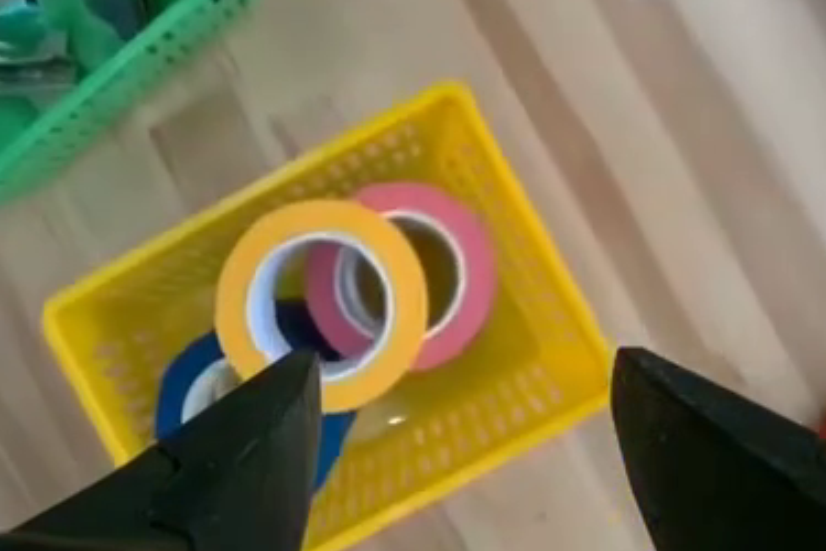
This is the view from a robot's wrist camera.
Question: find the forward offset of the yellow bin at pixel [106, 362] from the fingertips along the gripper's axis
Answer: approx. 4.4 in

Question: Left or right: which way must the jaws travel to line up with the yellow bin at pixel [106, 362]?
Answer: left

Question: Depth estimate for the tape rolls at pixel [351, 307], please.
Answer: approx. 9.0 in

